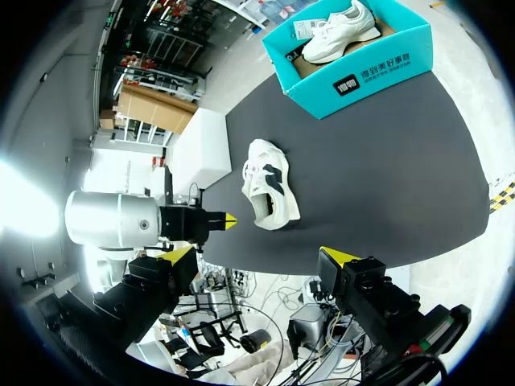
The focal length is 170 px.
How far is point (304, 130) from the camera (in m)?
0.459
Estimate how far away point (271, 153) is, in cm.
48.7
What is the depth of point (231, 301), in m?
1.788
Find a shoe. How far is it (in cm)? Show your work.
Pixel: (267, 190)
Opposite edges: (241, 190), (287, 179)
Span in the image = sqrt((287 - 241)**2 + (190 - 179)**2) = 47 px
True span ~ 13.1 cm
Depth = focal length * true span / span in the image = 170 * 13.1 / 47 = 47.4 cm
